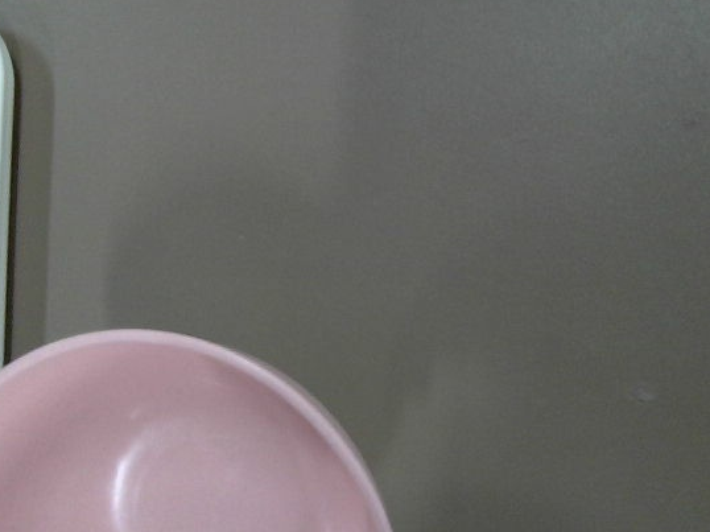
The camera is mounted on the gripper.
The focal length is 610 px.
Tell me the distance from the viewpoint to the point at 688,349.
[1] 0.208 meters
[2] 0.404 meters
[1]
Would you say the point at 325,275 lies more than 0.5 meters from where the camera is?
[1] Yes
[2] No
[2]
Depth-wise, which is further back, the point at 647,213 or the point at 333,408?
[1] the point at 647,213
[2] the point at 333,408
[2]
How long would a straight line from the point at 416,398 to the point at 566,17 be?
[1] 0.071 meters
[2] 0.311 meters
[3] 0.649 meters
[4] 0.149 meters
[4]
